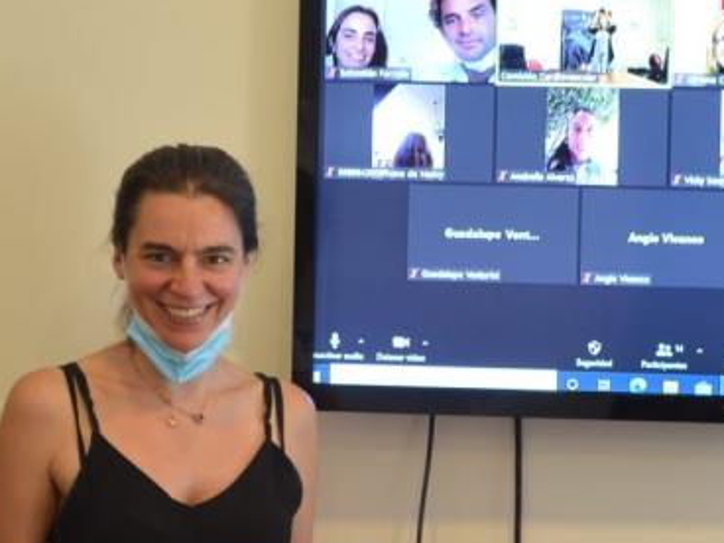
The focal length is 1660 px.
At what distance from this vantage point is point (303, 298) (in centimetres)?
306

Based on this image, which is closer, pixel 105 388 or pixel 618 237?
pixel 105 388

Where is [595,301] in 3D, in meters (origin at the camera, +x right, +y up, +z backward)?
(0.42, -0.05, -2.99)

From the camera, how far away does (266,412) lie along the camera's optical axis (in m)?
2.49

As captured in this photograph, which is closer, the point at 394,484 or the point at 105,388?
the point at 105,388

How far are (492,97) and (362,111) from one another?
238mm

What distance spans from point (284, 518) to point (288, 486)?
0.05m

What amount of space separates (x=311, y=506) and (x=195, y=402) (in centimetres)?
24

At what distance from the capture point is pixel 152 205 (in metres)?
2.44

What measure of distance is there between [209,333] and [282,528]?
30 centimetres

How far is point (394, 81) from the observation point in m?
3.06

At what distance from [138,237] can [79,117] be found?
0.89 m

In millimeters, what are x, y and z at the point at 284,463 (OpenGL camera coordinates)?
(-113, -280, -2442)

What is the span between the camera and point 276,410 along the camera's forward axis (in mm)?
2498

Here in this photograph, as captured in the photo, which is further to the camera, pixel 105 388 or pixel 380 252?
pixel 380 252

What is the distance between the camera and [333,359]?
10.0 feet

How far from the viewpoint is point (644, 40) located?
3.00 metres

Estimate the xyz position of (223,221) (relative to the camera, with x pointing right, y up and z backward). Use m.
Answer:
(-0.20, 0.07, -2.45)

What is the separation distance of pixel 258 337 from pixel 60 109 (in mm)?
584

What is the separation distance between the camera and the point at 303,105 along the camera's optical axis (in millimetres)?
3083

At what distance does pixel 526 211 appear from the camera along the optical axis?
302cm
